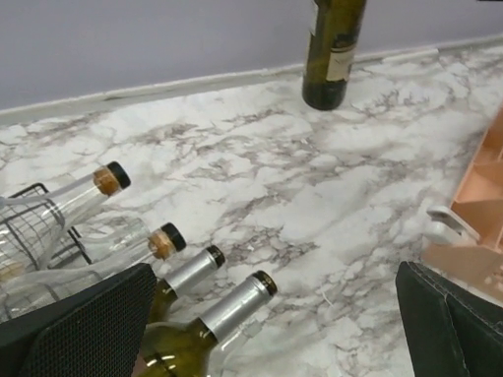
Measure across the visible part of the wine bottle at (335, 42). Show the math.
Actual size ≈ 6.8 cm
Endpoints: (309, 39), (356, 45)
Size in the image = √((356 − 309)² + (45 − 39)²) = 47 px
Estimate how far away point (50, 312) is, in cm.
9.7
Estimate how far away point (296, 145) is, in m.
0.67
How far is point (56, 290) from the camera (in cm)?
33.9
